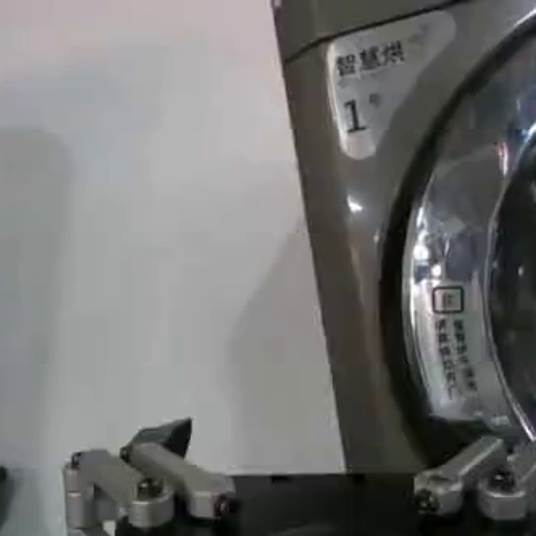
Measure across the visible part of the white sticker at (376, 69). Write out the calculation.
True span ≈ 9.0 cm
Edges: (334, 41), (409, 92)
Span in pixels = √((409 − 334)² + (92 − 41)²) = 91 px
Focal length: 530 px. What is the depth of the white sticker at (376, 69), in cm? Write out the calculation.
Distance from the camera = focal length × true span / span in pixels = 530 × 9.0 / 91 = 52.4 cm
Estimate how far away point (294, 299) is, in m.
1.27
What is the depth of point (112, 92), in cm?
141.2
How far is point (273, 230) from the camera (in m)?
1.30
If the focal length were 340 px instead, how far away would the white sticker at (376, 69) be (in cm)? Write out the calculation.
Distance from the camera = focal length × true span / span in pixels = 340 × 9.0 / 91 = 33.6 cm
